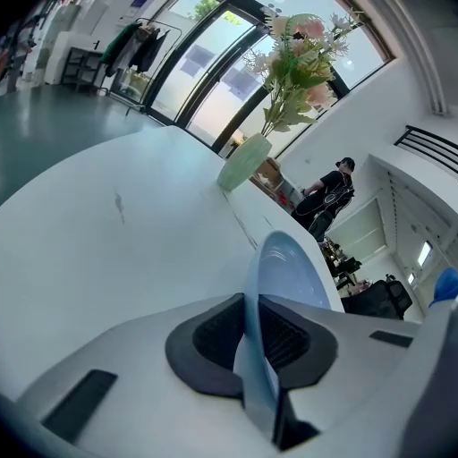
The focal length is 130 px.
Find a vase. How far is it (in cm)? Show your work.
Location: (247, 160)
Endpoints: (233, 152), (254, 173)
Size in the image = √((254 − 233)² + (173 − 152)²) = 30 px
Physical size ≈ 5.5 cm
Distance = focal length × physical size ÷ size in the image = 130 × 5.5 ÷ 30 = 23.8 cm
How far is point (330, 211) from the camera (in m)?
1.564
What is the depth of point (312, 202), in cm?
168.5
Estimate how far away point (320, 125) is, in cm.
172.8
